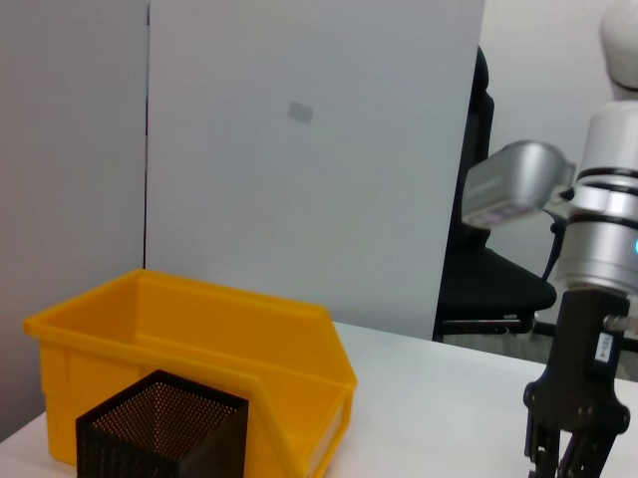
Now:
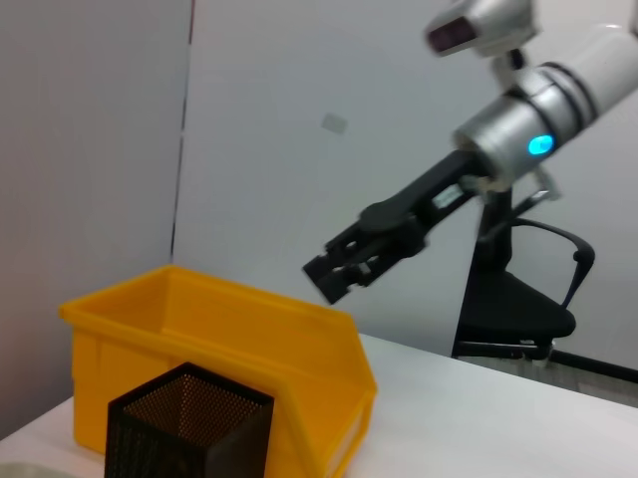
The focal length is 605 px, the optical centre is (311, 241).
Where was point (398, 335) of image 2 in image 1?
[378, 321]
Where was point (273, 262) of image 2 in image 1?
[248, 257]
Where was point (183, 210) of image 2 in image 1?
[153, 210]
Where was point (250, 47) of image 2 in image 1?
[209, 39]
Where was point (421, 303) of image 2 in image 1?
[399, 288]
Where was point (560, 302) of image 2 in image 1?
[540, 274]
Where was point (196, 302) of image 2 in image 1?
[168, 305]
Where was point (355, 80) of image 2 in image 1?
[318, 67]
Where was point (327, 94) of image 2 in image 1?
[291, 83]
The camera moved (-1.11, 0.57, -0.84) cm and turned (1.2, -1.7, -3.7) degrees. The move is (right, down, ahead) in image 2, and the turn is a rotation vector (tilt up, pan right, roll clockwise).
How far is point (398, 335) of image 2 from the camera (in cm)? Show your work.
Same point in image 1: (378, 321)
Lens distortion: small
Without the rotation = (378, 321) rotated by (-1.2, 1.7, 3.7) degrees = (391, 339)
Shift in x = 391 - 398 = -7 px, too small to triangulate
Depth: about 82.6 cm
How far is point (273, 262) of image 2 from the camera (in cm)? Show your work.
Same point in image 1: (248, 257)
Lens distortion: small
Without the rotation = (248, 257) rotated by (-1.2, 1.7, 3.7) degrees = (265, 266)
Shift in x = 265 - 273 = -8 px, too small to triangulate
Depth: about 84.3 cm
